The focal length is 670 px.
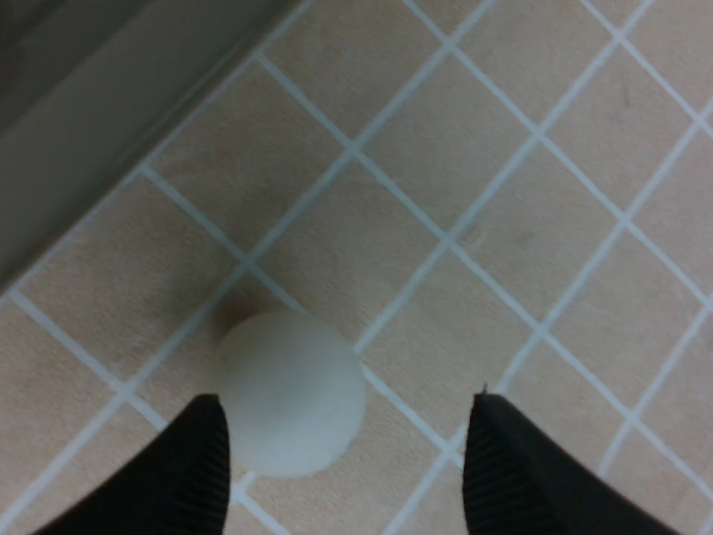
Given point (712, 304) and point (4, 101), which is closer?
point (4, 101)

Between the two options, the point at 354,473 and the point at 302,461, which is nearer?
the point at 302,461

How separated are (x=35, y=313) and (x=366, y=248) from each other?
9.0 centimetres

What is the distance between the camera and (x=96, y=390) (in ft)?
0.55

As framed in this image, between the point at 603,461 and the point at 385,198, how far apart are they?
0.10m

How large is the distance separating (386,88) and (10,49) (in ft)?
0.35

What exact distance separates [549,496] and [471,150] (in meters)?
0.14

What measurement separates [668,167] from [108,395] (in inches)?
7.43

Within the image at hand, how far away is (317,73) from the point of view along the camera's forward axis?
7.94 inches

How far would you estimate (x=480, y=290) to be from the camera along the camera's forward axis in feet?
0.66

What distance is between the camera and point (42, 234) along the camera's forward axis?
0.17 m

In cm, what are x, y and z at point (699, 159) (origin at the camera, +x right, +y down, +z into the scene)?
(11.6, -3.7, 23.2)

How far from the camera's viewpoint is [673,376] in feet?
0.70

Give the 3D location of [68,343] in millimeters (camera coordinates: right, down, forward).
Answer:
(-73, 19, 169)

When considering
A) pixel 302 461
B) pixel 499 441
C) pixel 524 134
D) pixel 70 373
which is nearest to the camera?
pixel 499 441

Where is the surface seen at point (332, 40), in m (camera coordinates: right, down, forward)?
(-0.007, -0.069, 0.205)

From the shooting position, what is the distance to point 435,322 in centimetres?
19.6

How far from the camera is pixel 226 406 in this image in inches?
5.87

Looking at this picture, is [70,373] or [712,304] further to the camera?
[712,304]

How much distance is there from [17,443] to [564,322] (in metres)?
0.15

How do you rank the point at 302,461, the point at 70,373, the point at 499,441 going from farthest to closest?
the point at 70,373 > the point at 302,461 > the point at 499,441

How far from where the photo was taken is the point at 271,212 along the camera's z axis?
19.0 centimetres

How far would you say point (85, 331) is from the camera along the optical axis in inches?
6.72
